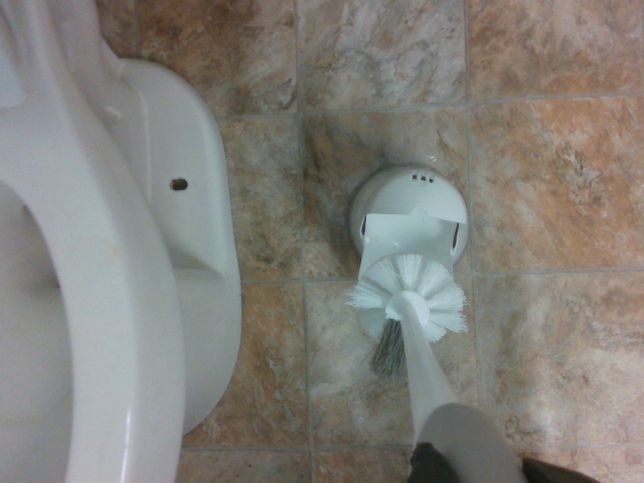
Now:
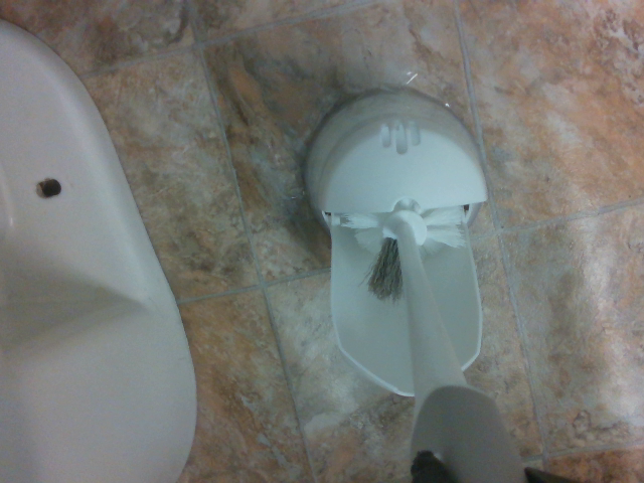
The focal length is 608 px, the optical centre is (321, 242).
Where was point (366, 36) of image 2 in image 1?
[408, 129]
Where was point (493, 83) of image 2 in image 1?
[485, 174]
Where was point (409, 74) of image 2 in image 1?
[431, 158]
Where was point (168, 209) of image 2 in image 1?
[251, 216]
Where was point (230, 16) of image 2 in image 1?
[324, 100]
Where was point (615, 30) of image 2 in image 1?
[569, 155]
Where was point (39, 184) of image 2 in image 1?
[173, 180]
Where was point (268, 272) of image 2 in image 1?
[309, 271]
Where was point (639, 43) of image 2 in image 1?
[584, 166]
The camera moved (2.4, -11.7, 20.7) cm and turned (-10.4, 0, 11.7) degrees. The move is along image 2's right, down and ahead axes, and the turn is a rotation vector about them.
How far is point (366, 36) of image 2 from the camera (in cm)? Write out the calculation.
Match in image 1: (408, 129)
Lens distortion: small
Corrected for the turn = (408, 129) rotated by (10.4, 0, -11.7) degrees = (375, -6)
Disparity in y = -6 - 36 = -42 px
Pixels from centre = -6 - 242 = -248 px
Depth = (focal length * move down - pixels from centre * move ahead) / disparity = (608 * (-11.7) - (-248) * 20.7) / (-42) = (-7113.6 - (-5133.6)) / (-42) = -1980 / (-42) = 47.1 cm
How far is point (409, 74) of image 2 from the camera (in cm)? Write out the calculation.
Match in image 1: (431, 158)
Lens distortion: small
Corrected for the turn = (431, 158) rotated by (10.4, 0, -11.7) degrees = (404, 20)
Disparity in y = 20 - 74 = -54 px
Pixels from centre = 20 - 242 = -222 px
Depth = (focal length * move down - pixels from centre * move ahead) / disparity = (608 * (-11.7) - (-222) * 20.7) / (-54) = (-7113.6 - (-4595.4)) / (-54) = -2518.2 / (-54) = 46.6 cm
